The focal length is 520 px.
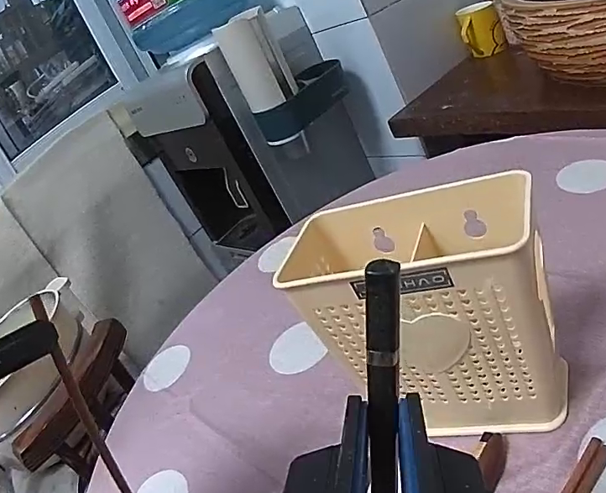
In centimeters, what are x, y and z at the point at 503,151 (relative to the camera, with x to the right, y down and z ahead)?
(25.0, -12.3, 61.2)

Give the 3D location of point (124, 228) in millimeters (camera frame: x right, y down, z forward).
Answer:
(-409, -44, 1132)

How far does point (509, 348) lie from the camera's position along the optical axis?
0.847ft

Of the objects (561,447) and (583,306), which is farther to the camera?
(583,306)

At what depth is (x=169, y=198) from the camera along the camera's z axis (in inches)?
46.95

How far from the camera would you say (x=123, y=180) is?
44.15 inches

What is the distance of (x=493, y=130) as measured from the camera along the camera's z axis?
748 mm

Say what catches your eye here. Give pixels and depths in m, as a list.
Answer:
- black chopstick [381,374]: 0.112 m

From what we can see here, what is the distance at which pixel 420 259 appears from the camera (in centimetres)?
30.7

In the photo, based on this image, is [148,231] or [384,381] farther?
[148,231]

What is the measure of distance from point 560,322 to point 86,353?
0.608 meters

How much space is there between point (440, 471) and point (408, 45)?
0.954 m

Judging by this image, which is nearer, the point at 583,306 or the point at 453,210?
the point at 453,210

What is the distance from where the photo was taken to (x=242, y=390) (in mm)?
481

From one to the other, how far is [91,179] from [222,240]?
344mm

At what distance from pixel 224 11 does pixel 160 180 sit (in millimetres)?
433

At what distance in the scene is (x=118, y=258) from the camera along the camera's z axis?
3.703ft

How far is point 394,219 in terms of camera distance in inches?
12.35
